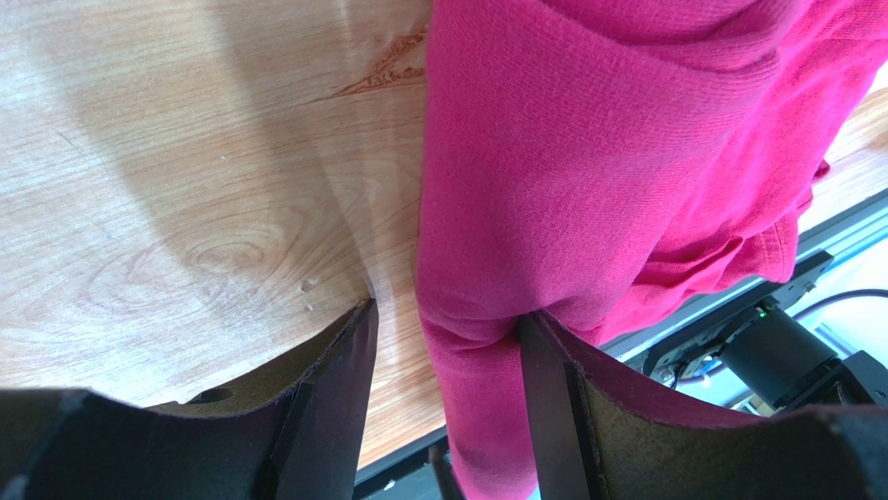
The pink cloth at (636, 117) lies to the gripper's right.
